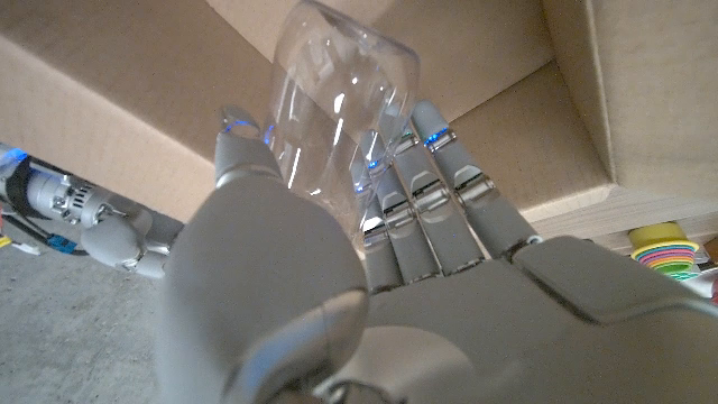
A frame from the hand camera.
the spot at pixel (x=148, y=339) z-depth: 64.8cm
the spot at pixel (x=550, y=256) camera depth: 6.7cm
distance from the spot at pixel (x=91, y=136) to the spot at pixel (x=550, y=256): 26.0cm
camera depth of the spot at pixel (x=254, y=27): 22.7cm
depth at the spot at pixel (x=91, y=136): 16.7cm
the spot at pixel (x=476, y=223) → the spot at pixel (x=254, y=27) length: 25.0cm
